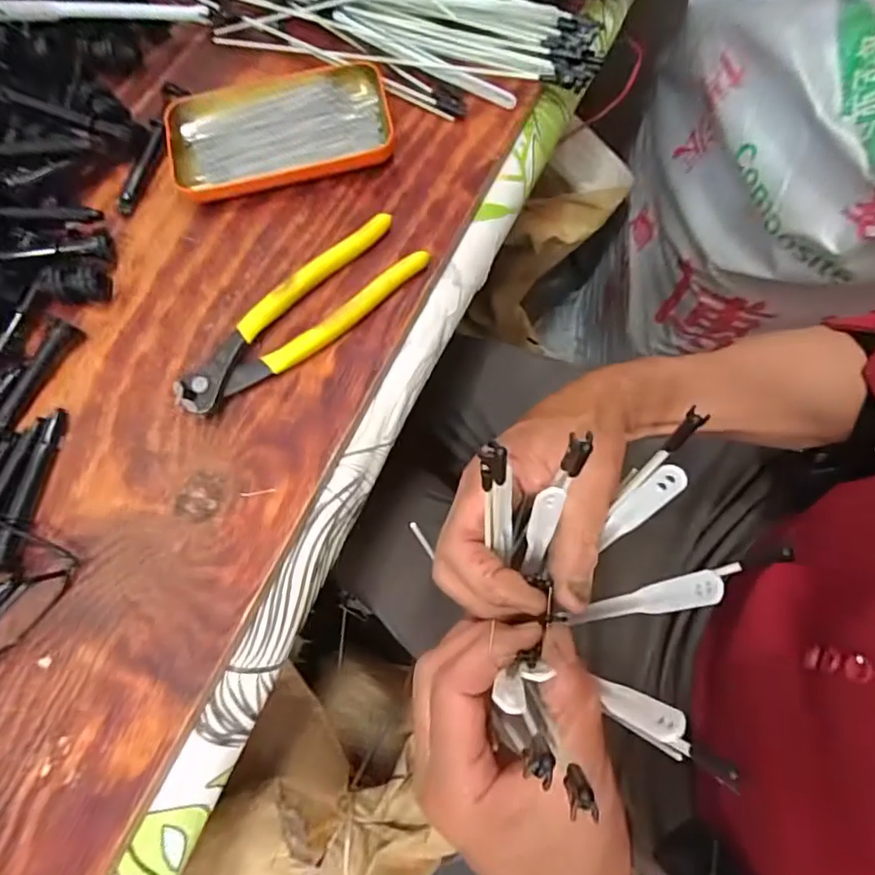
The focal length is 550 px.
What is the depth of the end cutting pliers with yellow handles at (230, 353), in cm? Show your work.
Edges: (175, 394), (391, 225)
Actual span: about 16.6 cm
Apparent span = sqrt((391 - 175)^2 + (394 - 225)^2) = 274 px
Depth = focal length * actual span / apparent span = 550 * 16.6 / 274 = 33.3 cm
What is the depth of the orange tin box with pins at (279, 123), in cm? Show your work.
Edges: (167, 155), (388, 107)
Actual span: about 14.7 cm
Apparent span = sqrt((388 - 167)^2 + (155 - 107)^2) = 226 px
Depth = focal length * actual span / apparent span = 550 * 14.7 / 226 = 35.8 cm
